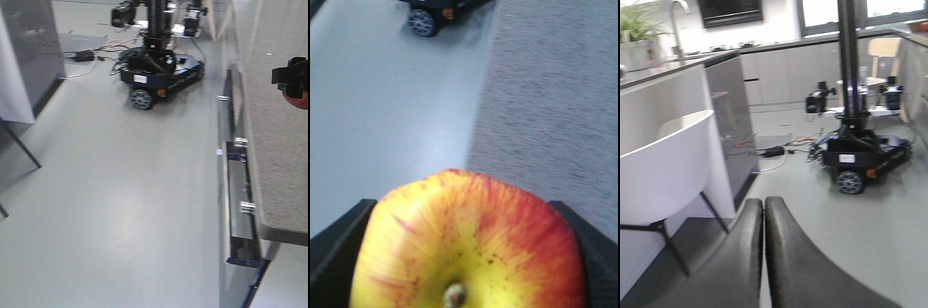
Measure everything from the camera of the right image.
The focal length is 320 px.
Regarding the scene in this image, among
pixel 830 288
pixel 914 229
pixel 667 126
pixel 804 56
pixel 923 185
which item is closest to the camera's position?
pixel 830 288

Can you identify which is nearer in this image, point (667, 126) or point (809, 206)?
point (667, 126)

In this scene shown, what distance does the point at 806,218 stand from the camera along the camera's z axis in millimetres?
1848

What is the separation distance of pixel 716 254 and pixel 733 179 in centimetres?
175.0

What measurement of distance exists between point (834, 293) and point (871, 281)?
1453 millimetres

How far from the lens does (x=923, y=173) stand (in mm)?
2163

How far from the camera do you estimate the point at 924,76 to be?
2108 millimetres

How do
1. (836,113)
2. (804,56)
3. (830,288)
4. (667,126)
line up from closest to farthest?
1. (830,288)
2. (667,126)
3. (836,113)
4. (804,56)

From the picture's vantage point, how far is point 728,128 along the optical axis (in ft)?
5.919

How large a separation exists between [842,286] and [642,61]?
178.6 cm

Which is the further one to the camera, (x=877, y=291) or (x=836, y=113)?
(x=836, y=113)

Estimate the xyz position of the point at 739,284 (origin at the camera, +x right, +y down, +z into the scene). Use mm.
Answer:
(-7, 28, 68)

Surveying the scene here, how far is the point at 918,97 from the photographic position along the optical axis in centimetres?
242.1

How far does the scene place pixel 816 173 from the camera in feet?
7.750

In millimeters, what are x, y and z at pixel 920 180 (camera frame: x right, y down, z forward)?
(929, 164, 2086)

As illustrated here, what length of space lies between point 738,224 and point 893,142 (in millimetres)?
2354

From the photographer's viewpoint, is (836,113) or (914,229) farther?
(836,113)

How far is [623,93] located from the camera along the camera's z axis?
3.341ft

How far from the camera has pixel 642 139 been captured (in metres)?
1.494

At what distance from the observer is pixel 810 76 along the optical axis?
4.061m

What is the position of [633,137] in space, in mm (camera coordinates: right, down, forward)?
(-643, -78, 1439)

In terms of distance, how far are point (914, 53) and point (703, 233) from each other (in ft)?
6.309

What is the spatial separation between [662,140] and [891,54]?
2555 mm
